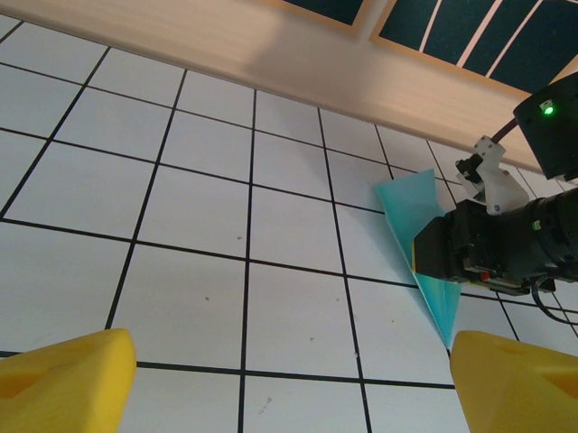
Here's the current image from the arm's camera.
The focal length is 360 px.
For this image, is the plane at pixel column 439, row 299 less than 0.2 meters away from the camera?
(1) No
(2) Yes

1

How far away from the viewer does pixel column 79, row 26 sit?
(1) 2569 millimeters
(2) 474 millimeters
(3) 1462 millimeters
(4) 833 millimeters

2

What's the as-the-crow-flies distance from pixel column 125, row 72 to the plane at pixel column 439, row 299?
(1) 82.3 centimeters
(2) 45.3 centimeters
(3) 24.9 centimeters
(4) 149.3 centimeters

2

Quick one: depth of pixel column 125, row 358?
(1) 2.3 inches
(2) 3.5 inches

2

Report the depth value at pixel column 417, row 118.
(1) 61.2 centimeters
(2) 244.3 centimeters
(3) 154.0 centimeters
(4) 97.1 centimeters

1

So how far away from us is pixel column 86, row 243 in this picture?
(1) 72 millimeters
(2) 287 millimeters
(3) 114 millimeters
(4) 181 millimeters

2

